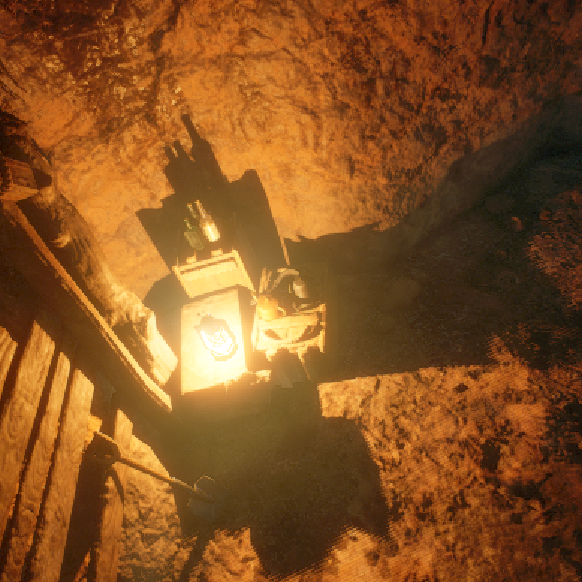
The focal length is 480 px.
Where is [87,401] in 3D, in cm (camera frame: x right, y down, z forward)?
(-138, 75, 307)

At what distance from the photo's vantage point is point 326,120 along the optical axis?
4.33 m

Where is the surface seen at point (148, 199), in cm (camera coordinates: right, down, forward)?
(-152, -97, 490)

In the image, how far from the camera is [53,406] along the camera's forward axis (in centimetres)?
269

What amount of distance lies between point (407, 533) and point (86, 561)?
2122 millimetres

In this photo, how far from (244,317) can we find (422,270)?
1.83 meters

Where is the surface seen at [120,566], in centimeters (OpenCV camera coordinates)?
(-119, 191, 319)

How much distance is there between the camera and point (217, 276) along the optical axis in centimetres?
460

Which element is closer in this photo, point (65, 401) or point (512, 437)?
point (65, 401)

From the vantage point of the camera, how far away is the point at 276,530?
139 inches

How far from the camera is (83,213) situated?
452 cm

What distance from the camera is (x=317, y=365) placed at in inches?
168

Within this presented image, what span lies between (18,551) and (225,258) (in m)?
2.88

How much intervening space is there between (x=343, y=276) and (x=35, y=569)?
368 centimetres

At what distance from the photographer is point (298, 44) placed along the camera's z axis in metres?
3.86

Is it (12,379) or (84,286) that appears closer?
(12,379)

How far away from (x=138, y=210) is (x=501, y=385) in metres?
3.72

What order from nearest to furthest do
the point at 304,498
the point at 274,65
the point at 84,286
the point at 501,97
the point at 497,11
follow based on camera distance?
1. the point at 84,286
2. the point at 304,498
3. the point at 274,65
4. the point at 497,11
5. the point at 501,97

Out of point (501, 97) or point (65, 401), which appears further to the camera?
point (501, 97)

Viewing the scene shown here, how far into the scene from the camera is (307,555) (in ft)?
11.0

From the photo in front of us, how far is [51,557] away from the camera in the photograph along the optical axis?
232cm

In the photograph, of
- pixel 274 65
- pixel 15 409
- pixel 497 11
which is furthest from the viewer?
pixel 497 11

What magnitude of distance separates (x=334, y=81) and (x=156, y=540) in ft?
12.9
